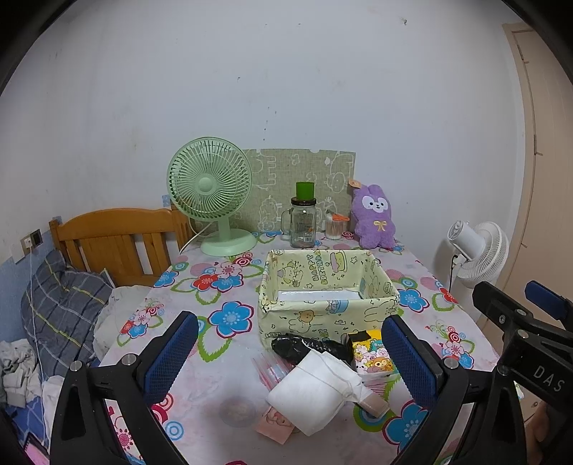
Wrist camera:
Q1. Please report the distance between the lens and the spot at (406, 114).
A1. The depth is 590 millimetres.

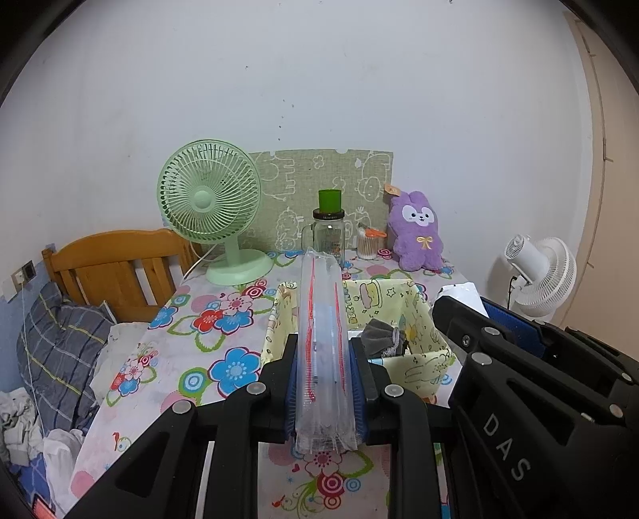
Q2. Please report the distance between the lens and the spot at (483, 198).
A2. The depth is 637 millimetres.

